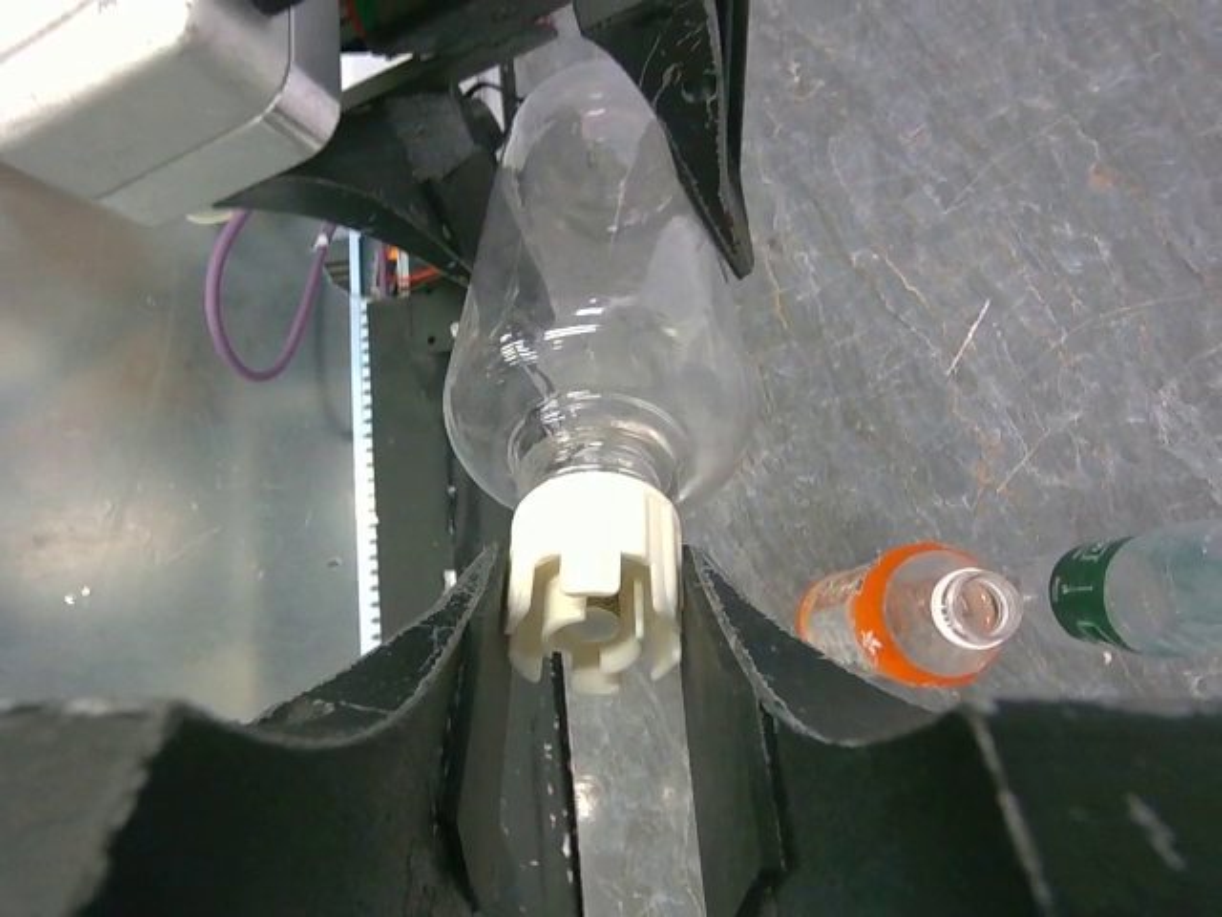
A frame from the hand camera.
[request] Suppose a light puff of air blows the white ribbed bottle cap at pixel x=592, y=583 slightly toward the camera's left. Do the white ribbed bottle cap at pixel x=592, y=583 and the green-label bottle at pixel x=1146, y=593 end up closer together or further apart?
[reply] further apart
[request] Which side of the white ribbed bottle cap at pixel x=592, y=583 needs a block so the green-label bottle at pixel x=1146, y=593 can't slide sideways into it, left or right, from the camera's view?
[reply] right
